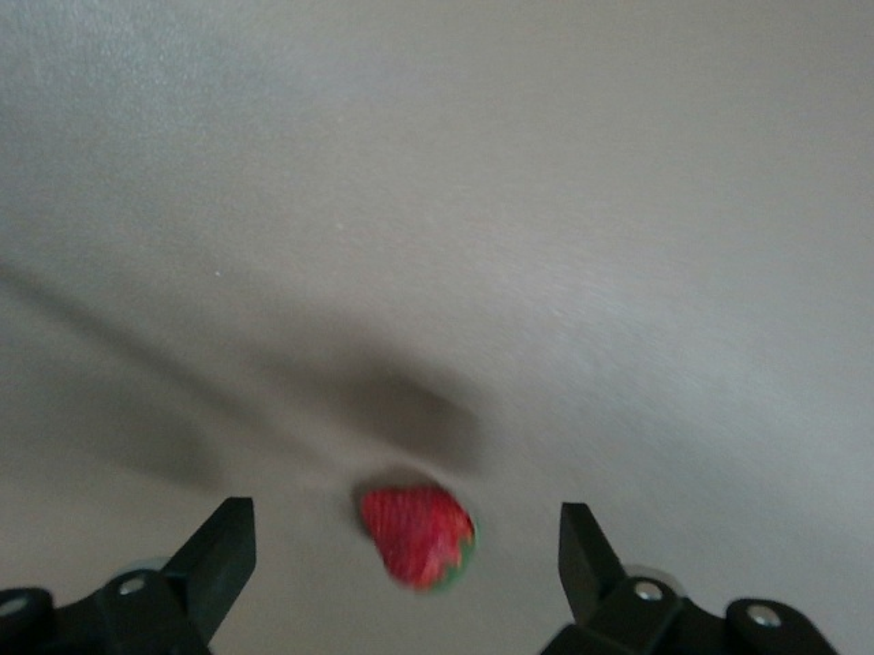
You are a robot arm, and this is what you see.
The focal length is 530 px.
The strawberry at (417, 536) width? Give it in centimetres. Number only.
3.2
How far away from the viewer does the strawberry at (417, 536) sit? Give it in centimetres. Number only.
17.3
